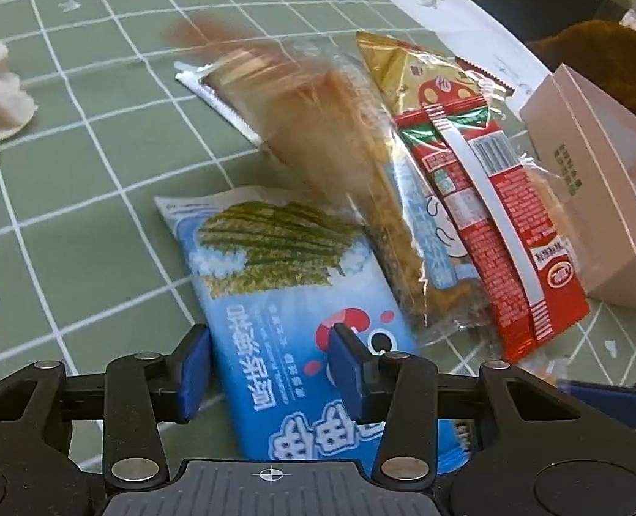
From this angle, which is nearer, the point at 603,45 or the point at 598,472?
the point at 598,472

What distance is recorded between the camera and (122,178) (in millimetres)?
193

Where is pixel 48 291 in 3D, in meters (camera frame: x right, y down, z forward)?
(-0.103, 0.014, 0.154)

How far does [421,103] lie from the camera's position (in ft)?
0.826

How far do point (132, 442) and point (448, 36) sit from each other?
47.7 centimetres

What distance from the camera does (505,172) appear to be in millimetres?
232

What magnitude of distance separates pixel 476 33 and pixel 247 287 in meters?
0.459

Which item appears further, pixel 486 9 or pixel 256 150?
pixel 486 9

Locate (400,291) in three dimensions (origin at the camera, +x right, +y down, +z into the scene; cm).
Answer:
(3.6, 1.4, 19.6)

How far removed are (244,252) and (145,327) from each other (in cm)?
4.8

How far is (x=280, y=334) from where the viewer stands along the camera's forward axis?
15.6 centimetres

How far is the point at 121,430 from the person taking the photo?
0.228 feet

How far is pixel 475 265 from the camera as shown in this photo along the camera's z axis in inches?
8.41

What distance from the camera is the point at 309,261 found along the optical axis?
17.4 cm

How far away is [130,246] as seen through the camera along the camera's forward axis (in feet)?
0.587

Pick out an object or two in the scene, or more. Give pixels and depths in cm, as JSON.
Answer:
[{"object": "blue seaweed packet", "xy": [292, 286], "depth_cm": 16.6}]

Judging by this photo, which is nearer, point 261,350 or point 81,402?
point 81,402

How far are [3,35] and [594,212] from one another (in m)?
0.416
